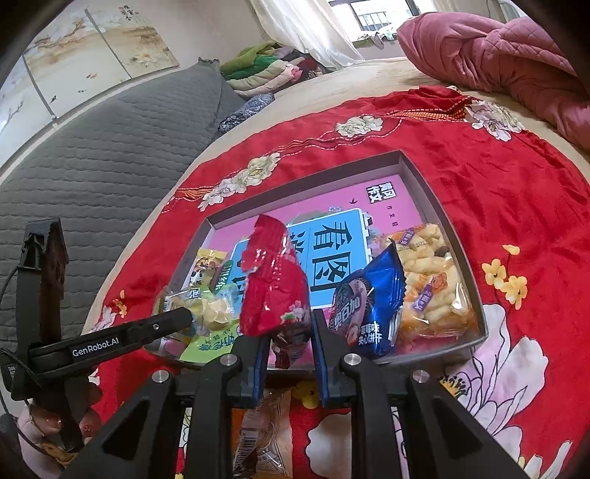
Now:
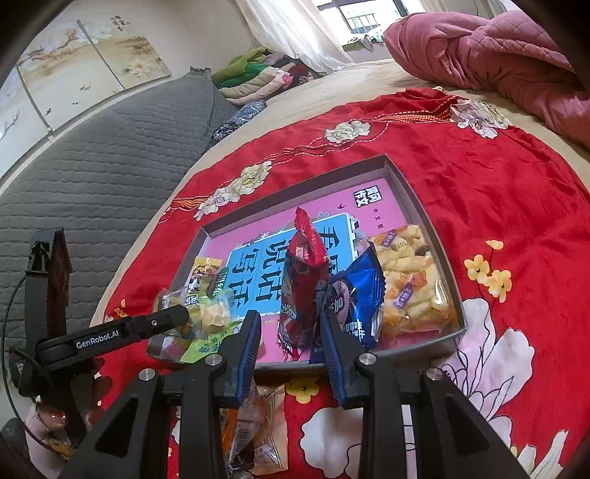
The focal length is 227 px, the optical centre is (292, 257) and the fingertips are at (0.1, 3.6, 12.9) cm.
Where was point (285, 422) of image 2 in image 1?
[291, 428]
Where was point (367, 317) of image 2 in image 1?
[385, 320]
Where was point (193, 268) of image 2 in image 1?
[196, 260]
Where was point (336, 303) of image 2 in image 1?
[352, 303]
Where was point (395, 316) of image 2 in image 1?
[413, 320]
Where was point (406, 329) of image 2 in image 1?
[424, 334]
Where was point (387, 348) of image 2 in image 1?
[403, 353]
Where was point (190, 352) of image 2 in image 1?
[191, 349]
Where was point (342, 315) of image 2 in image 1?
[358, 316]
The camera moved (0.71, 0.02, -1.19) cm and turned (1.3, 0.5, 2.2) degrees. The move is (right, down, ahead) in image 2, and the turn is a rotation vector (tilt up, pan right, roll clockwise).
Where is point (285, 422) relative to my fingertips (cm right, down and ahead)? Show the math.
Match in image 1: (291, 428)
Lens distortion: too large to triangulate
Depth by eye: about 13.4 cm
Right of the camera: about -0.5 cm
Down from the camera: about 12.0 cm
From the fingertips = (right, down, depth) - fingertips = (-0.5, 12.0, 13.4) - (0.1, 3.6, 12.9) = (-0.6, 8.4, 0.5) cm
Would the fingertips close on that exact spot? no
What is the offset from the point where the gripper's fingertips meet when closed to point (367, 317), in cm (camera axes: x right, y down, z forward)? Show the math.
Match in image 1: (385, 320)
Lens distortion: too large to triangulate
Depth by eye: about 11.1 cm
Right of the camera: about 3.9 cm
Down from the camera: about 3.1 cm
From the fingertips = (right, down, depth) - fingertips = (3.9, 3.1, 11.1) - (0.1, 3.6, 12.9) = (3.8, -0.5, -1.8) cm
Would the fingertips close on that exact spot? maybe
